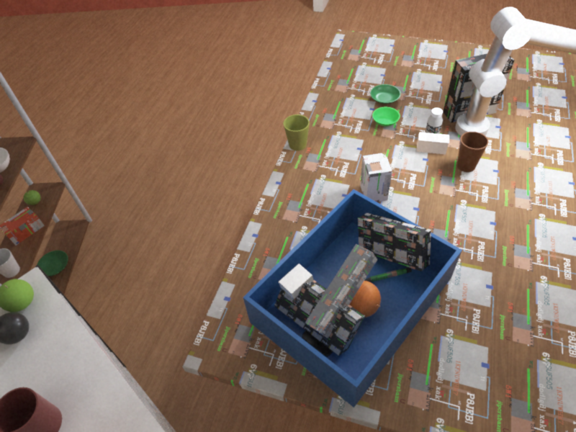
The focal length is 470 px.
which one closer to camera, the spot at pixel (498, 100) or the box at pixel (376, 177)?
the box at pixel (376, 177)
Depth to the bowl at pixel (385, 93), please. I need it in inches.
around 63.2 inches
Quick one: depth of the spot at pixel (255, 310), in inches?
around 39.5 inches
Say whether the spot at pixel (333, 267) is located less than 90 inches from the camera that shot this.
yes
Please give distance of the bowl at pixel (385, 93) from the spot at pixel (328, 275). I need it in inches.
around 29.9 inches
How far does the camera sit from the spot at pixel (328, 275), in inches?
around 45.7 inches
